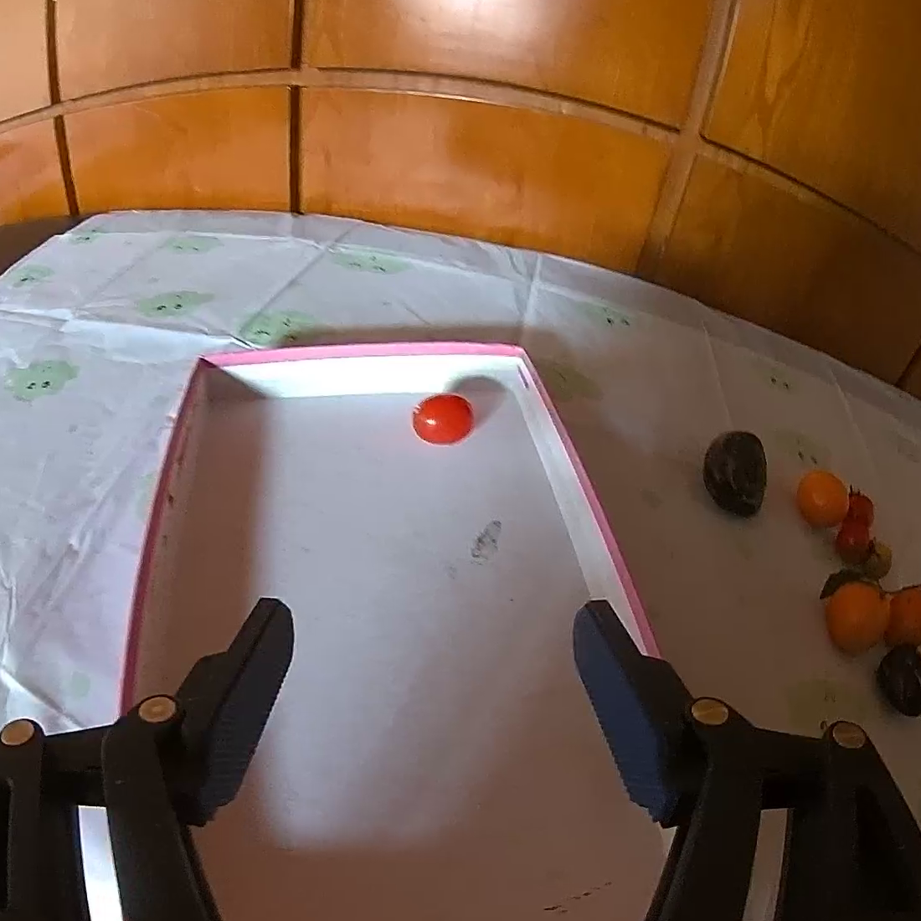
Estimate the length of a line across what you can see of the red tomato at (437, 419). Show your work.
True size ≈ 3.1 cm
Endpoints: (412, 419), (472, 419)
Size in the image = 472 - 412 = 60 px
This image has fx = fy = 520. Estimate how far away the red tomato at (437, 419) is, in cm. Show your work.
Distance = focal length · true size / size in the image = 520 · 3.1 / 60 = 26.9 cm
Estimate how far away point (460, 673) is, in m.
0.191
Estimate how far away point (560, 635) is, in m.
0.206
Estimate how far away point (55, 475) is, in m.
0.238
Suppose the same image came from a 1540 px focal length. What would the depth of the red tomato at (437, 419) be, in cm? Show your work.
Distance = focal length · true size / size in the image = 1540 · 3.1 / 60 = 79.6 cm
